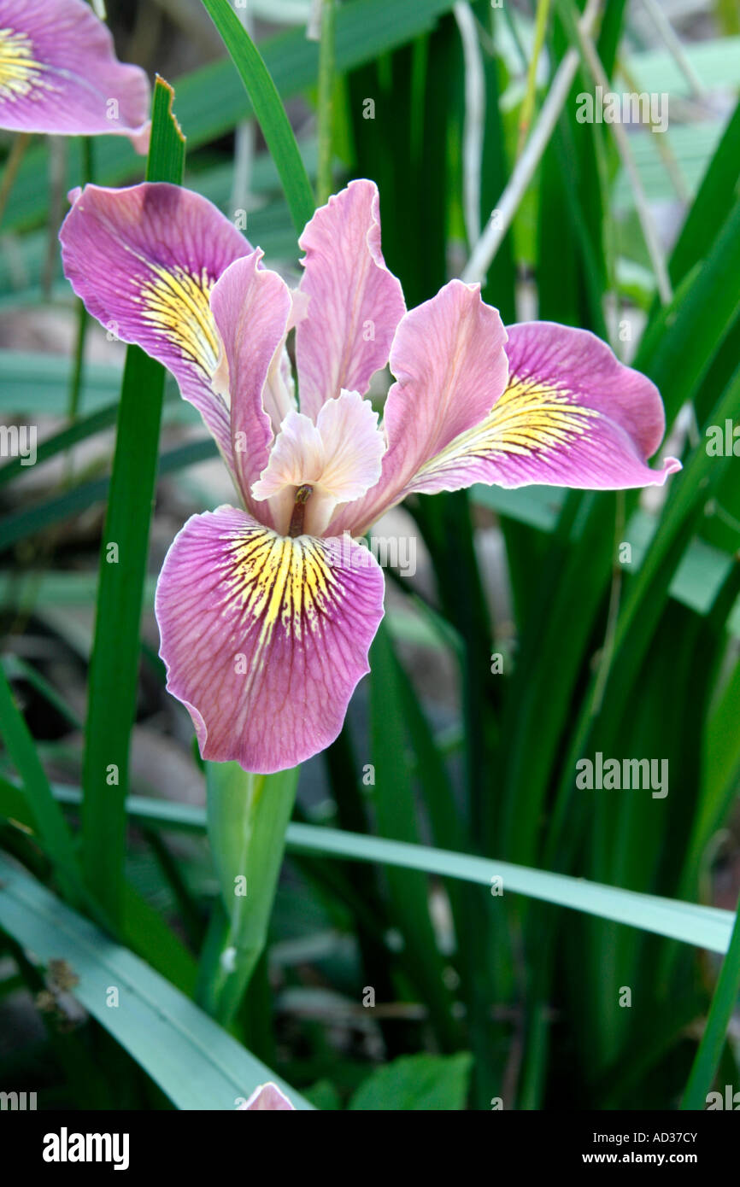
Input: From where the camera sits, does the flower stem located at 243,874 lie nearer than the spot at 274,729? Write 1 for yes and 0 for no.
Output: 0
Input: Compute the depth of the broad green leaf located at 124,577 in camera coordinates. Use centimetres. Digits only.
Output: 17.4
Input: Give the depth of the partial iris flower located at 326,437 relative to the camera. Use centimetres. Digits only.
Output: 15.7
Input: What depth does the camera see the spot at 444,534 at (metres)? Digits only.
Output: 0.251
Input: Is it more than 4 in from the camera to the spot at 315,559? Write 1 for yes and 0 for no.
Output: 1
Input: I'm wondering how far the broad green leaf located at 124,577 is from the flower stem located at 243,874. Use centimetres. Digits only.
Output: 4.3
